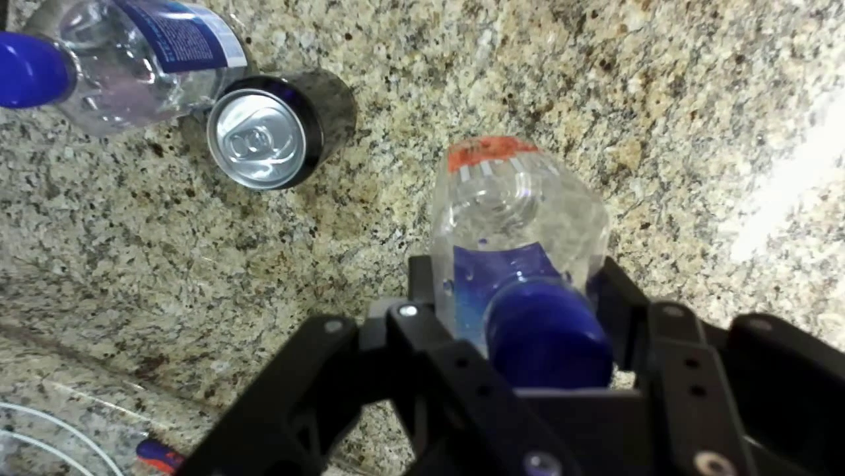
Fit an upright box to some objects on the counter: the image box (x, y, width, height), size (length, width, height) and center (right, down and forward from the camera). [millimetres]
black soda can: [207, 69, 150, 121], [62, 57, 122], [-81, -78, 316] mm

